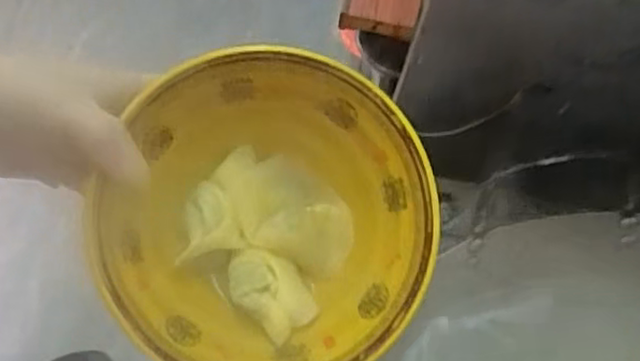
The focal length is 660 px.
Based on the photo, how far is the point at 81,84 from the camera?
333 millimetres

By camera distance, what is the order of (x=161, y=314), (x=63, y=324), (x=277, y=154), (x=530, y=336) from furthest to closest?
(x=63, y=324) > (x=530, y=336) > (x=277, y=154) > (x=161, y=314)

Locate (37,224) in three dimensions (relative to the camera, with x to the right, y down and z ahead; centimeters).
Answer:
(-53.4, 8.3, 122.1)

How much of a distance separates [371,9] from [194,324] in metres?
0.289

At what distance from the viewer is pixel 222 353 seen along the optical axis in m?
0.339

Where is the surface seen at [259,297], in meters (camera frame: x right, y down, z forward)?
(-0.032, 0.062, 0.347)

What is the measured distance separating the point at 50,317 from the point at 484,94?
3.111ft

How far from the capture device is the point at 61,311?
1185mm

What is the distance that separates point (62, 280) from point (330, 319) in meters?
0.983

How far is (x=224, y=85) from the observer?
1.155ft

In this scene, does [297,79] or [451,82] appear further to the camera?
[451,82]

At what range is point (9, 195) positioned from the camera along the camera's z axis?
4.021 ft

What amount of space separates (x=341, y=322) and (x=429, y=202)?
79 mm

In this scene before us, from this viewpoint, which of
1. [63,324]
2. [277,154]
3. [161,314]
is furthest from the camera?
[63,324]

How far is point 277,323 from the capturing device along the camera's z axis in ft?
1.147

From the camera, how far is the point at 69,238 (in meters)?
1.221

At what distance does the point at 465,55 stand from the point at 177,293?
30.0cm

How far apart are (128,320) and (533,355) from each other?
315 millimetres

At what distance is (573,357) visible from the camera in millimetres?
497

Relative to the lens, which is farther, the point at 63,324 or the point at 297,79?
the point at 63,324

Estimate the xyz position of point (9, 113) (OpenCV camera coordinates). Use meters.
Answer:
(-0.153, -0.033, 0.318)

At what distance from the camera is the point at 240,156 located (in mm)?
373

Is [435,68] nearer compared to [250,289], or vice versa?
[250,289]
